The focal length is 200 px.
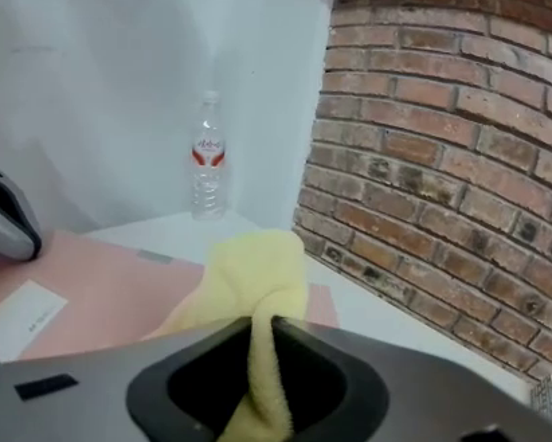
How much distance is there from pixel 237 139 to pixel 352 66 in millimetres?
316

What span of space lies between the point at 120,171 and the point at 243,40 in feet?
1.195

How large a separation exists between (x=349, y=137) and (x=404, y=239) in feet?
0.835

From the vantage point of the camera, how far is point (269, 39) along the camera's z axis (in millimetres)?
318

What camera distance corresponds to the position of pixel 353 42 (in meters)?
0.364

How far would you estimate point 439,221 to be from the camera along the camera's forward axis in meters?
0.347

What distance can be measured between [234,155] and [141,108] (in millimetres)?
221

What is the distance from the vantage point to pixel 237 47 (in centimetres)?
33.0

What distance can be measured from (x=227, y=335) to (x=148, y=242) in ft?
0.834

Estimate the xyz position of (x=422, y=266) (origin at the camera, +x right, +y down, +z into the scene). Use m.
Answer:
(0.312, 0.097, 0.382)

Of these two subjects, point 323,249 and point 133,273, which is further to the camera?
point 323,249

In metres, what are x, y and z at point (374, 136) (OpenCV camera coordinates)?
(0.212, -0.180, 0.399)

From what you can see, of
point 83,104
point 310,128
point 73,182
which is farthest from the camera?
point 310,128

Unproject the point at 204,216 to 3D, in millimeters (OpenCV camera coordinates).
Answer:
(-132, -7, 364)

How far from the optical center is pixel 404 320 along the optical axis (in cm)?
22.6

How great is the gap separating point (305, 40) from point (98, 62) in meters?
0.433

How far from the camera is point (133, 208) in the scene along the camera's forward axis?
0.400 m

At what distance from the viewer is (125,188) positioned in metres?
0.371

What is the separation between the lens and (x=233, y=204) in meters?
0.433

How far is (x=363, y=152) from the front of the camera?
423 mm

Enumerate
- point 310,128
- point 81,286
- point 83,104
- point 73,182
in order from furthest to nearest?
point 310,128 > point 73,182 > point 83,104 > point 81,286

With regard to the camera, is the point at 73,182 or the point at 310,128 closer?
the point at 73,182

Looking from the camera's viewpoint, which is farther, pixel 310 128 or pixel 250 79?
pixel 310 128
